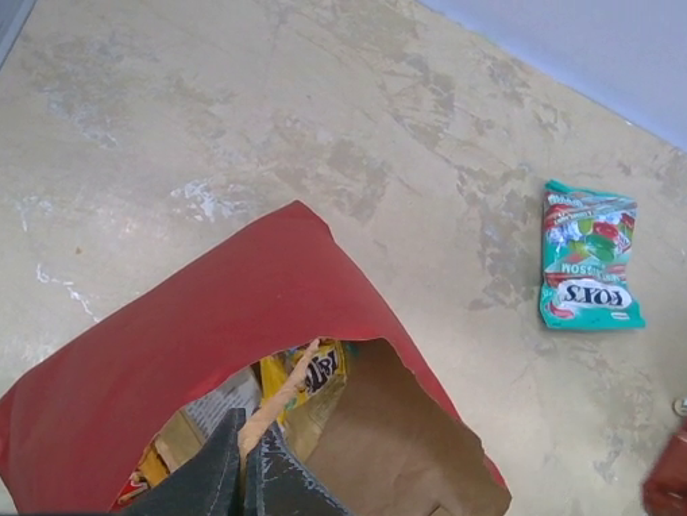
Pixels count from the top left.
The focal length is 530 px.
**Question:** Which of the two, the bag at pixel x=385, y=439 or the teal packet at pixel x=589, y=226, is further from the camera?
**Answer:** teal packet

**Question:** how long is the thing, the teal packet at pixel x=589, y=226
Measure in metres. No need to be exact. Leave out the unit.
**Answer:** 0.17

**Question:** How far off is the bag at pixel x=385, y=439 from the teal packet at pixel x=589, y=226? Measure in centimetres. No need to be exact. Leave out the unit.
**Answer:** 37

